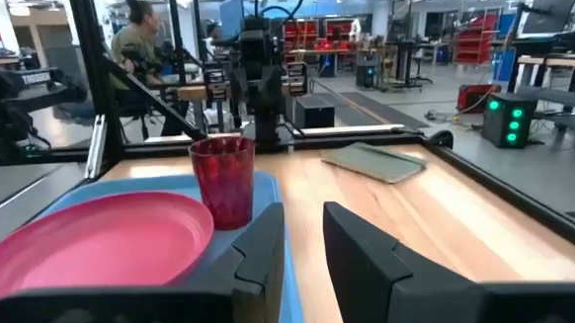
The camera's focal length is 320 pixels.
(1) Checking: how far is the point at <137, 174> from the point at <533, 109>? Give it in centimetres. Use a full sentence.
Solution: Going straight from the point at <137, 174> to the point at <533, 109> covers 339.0 centimetres.
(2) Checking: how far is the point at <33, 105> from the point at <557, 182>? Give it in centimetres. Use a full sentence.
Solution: Going straight from the point at <33, 105> to the point at <557, 182> covers 304.1 centimetres.
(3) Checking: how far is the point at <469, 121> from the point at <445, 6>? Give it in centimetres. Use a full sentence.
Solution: Going straight from the point at <469, 121> to the point at <445, 6> covers 254.4 centimetres.
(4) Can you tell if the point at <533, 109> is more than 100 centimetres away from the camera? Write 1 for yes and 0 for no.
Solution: 1
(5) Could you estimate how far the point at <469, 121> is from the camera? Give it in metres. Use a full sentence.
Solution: From the lens, the point at <469, 121> is about 3.822 metres away.
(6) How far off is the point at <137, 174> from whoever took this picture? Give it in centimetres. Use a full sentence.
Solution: Seen from the camera, the point at <137, 174> lies at a depth of 66.3 centimetres.
